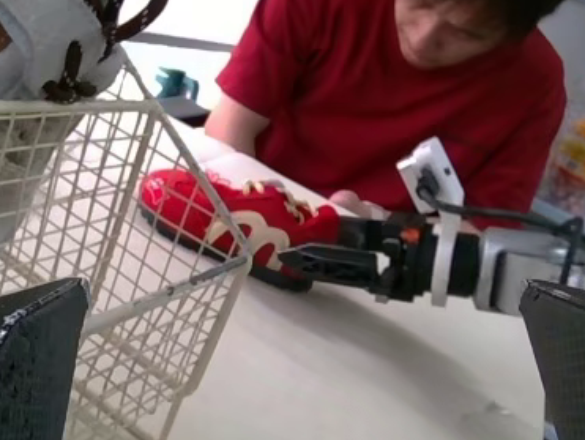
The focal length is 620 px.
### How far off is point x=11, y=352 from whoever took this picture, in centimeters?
Roughly 6.8 cm.

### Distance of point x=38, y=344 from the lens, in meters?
About 0.076 m from the camera.

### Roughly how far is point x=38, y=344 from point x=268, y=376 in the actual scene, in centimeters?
Close to 33.1 cm.

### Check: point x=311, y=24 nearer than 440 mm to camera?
No

